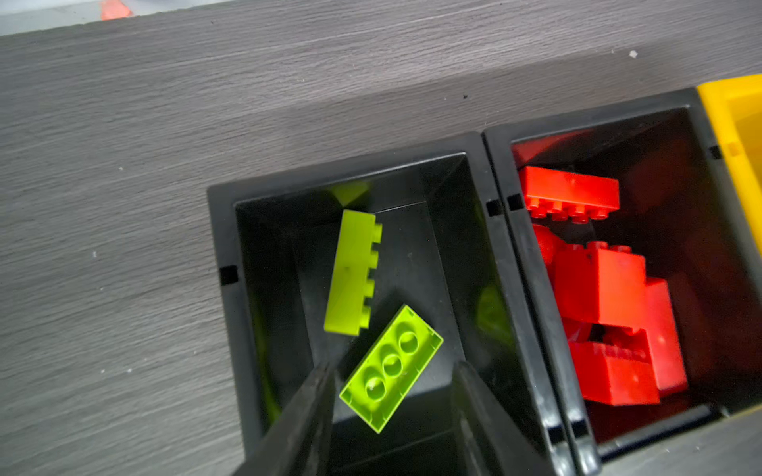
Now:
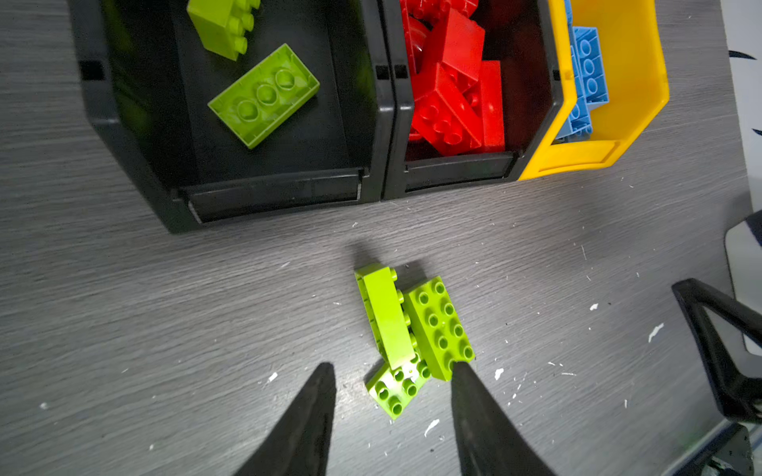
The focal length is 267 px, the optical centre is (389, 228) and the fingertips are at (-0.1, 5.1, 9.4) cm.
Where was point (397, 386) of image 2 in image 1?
out of view
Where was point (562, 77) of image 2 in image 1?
out of view
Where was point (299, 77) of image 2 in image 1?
[422, 338]
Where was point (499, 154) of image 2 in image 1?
[692, 415]
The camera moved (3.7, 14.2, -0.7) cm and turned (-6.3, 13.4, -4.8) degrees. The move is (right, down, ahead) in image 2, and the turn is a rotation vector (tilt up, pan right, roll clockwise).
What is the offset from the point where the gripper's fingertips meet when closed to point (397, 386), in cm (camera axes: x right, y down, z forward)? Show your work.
Match in image 1: out of view, so can't triangulate
Depth by eye ≈ 20.3 cm
Right of the camera ≈ 0.5 cm
Down from the camera ≈ 11.3 cm
Offset = (right, down, depth) - fingertips = (0.5, 11.3, 20.3) - (-0.1, 5.1, 9.4) = (0.6, 6.2, 10.9) cm
Is that point where the fingertips would close? no
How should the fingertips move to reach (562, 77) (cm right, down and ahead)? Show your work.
Match in image 1: out of view, so can't triangulate
Depth by eye ≈ 17.5 cm
Right of the camera ≈ 11.3 cm
Down from the camera ≈ -9.2 cm
Offset = (right, down, depth) - fingertips = (11.3, -9.2, 17.5) - (-0.1, 5.1, 9.4) = (11.4, -14.3, 8.1) cm
Is that point where the fingertips would close? no
